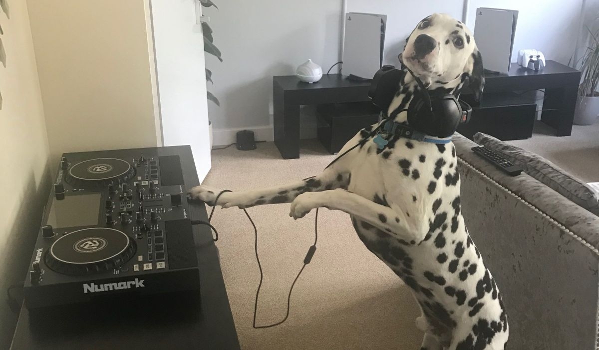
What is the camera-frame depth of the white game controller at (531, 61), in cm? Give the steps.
Opposite edges: (517, 60), (545, 60)
Real size parallel to the image plane: about 22.1 cm
Apparent size = 545 - 517 = 28 px
Focal length: about 550 px
Depth = focal length * real size / apparent size = 550 * 22.1 / 28 = 434.1 cm
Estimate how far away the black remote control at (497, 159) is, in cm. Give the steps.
Opposite edges: (476, 146), (520, 174)
Real size parallel to the image plane: about 17.9 cm
Apparent size = sqrt((520 - 476)^2 + (174 - 146)^2) = 52 px
Depth = focal length * real size / apparent size = 550 * 17.9 / 52 = 189.3 cm
